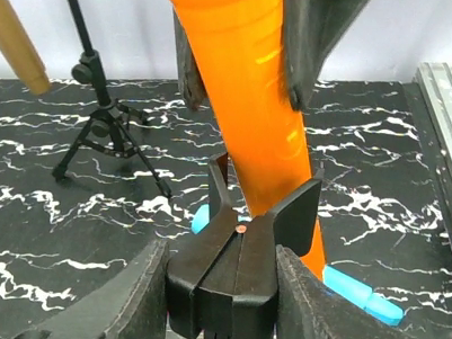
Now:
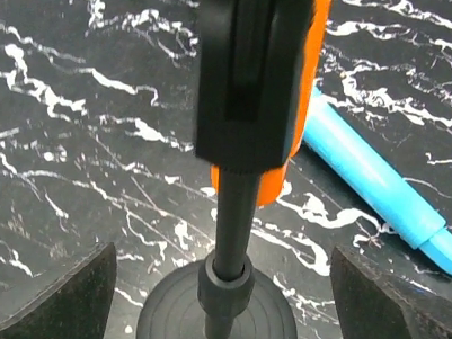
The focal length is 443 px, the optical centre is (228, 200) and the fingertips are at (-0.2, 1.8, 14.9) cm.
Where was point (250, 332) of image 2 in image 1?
out of view
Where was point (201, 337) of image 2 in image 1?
out of view
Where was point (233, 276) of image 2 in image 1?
out of view
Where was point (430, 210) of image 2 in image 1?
[358, 283]
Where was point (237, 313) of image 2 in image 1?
out of view
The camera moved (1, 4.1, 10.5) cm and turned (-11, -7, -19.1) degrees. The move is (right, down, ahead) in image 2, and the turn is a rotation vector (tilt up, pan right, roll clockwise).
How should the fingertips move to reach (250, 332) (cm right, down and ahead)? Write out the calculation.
Same point in image 1: out of view, so can't triangulate
Depth ~ 30.8 cm
Right of the camera = (x - centre x) * depth / focal length = (250 - 228) * 30.8 / 443 = 1.5 cm
Down from the camera = (y - centre y) * depth / focal length = (332 - 200) * 30.8 / 443 = 9.2 cm
Offset = (right, down, depth) - fingertips = (1.5, 9.2, 30.8) - (-0.2, 1.8, 14.9) = (1.7, 7.4, 15.9) cm
If I closed now, would that point be between the fingertips? no
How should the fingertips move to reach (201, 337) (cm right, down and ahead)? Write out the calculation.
Same point in image 1: out of view, so can't triangulate
Depth ~ 30.6 cm
Right of the camera = (x - centre x) * depth / focal length = (201 - 228) * 30.6 / 443 = -1.9 cm
Down from the camera = (y - centre y) * depth / focal length = (337 - 200) * 30.6 / 443 = 9.5 cm
Offset = (right, down, depth) - fingertips = (-1.9, 9.5, 30.6) - (-0.2, 1.8, 14.9) = (-1.7, 7.7, 15.7) cm
If I closed now, would that point be between the fingertips? no
